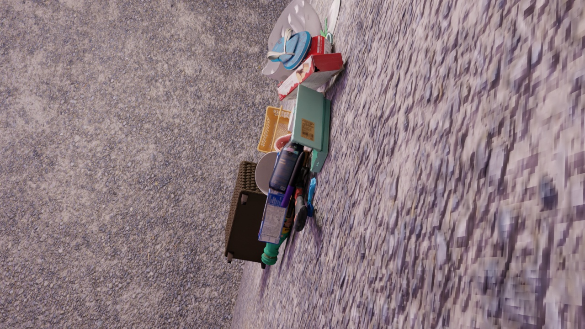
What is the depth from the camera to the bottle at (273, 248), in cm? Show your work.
Opposite edges: (294, 201), (264, 264)
True span across the view ≈ 19.0 cm
Apparent span = √((294 - 264)² + (264 - 201)²) = 70 px
Focal length ≈ 420 px
Depth = focal length · true span / apparent span = 420 · 19.0 / 70 = 114.0 cm
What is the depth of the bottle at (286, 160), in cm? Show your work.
Opposite edges: (290, 135), (268, 186)
True span across the view ≈ 13.0 cm
Apparent span = √((290 - 268)² + (186 - 135)²) = 56 px
Depth = focal length · true span / apparent span = 420 · 13.0 / 56 = 97.5 cm
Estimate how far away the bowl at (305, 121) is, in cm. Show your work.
Opposite edges: (309, 88), (305, 146)
True span across the view ≈ 15.8 cm
Apparent span = √((309 - 305)² + (146 - 88)²) = 58 px
Depth = focal length · true span / apparent span = 420 · 15.8 / 58 = 114.4 cm
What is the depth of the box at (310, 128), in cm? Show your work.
Opposite edges: (317, 91), (310, 171)
True span across the view ≈ 17.9 cm
Apparent span = √((317 - 310)² + (171 - 91)²) = 80 px
Depth = focal length · true span / apparent span = 420 · 17.9 / 80 = 94.0 cm
